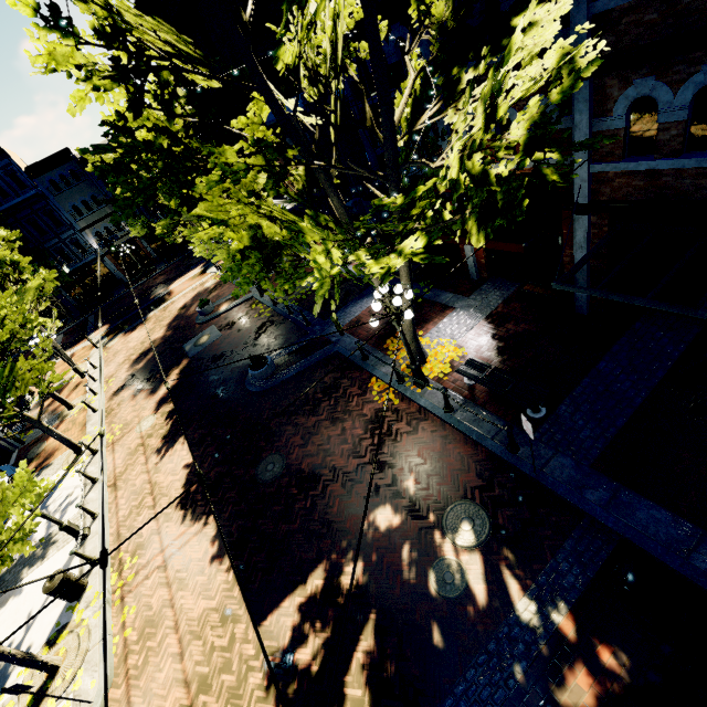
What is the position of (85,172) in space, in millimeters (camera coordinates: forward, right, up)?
(33969, -25742, 17356)

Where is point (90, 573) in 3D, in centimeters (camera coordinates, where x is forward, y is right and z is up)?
(1053, -785, -657)

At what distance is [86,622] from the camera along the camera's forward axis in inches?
366

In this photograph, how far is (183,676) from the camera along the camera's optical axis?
761 centimetres

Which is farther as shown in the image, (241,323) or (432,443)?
(241,323)

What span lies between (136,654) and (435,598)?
7294 mm

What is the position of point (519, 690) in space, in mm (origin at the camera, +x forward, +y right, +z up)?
(5562, 2616, -5310)

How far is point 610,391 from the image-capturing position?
331 inches

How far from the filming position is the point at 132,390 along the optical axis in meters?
18.8

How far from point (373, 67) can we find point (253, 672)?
11.9 meters

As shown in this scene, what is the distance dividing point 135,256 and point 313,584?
41.6 metres

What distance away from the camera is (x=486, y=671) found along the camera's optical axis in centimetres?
587

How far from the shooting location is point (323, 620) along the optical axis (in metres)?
7.36

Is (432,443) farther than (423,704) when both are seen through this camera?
Yes

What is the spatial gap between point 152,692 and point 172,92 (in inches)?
503

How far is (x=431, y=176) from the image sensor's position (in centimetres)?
814

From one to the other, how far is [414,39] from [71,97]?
7135 millimetres

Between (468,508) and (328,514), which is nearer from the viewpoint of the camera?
(468,508)

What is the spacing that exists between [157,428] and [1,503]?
754cm

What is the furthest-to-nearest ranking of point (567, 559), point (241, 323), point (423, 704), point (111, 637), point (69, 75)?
point (241, 323) → point (111, 637) → point (69, 75) → point (567, 559) → point (423, 704)

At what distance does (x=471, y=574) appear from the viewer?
6938mm

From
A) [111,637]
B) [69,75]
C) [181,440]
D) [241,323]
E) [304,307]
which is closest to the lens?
[69,75]

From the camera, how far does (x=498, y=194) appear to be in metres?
5.60
